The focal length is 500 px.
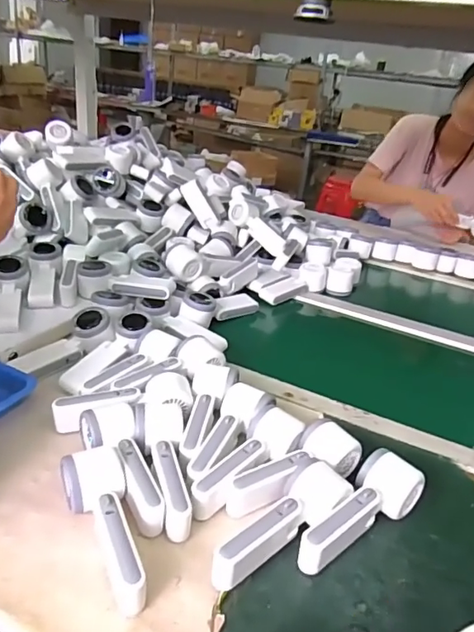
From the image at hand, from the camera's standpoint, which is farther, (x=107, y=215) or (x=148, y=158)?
(x=148, y=158)

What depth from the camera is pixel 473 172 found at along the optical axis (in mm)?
1668

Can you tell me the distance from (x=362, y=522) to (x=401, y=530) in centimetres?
5.3

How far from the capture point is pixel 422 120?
1656mm

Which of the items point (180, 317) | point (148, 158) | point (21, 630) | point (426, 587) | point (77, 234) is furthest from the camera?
point (148, 158)

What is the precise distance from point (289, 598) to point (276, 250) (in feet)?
2.374

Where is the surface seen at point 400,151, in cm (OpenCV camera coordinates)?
(55.7, -56.0, 171.0)

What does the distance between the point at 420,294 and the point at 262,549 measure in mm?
1033

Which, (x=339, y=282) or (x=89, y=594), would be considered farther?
(x=339, y=282)

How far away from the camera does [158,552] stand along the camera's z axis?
1.564 ft

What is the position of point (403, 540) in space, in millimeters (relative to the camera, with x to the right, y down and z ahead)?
(174, 235, 526)

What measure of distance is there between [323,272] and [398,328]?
0.195 m

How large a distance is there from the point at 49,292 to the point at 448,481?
0.663 meters

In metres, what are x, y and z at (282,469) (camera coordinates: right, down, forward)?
(0.049, 0.164, 0.536)

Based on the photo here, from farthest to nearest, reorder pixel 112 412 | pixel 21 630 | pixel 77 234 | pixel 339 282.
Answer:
pixel 339 282, pixel 77 234, pixel 112 412, pixel 21 630

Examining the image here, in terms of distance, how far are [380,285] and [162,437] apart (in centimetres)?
95.0

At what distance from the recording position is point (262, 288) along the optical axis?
1.033 meters

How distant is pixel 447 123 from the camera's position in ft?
5.385

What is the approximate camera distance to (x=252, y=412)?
0.621 metres

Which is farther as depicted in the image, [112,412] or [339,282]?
[339,282]

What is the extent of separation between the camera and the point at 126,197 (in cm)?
112.1

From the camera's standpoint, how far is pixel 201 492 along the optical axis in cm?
50.6

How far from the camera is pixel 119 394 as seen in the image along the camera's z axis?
0.622 m
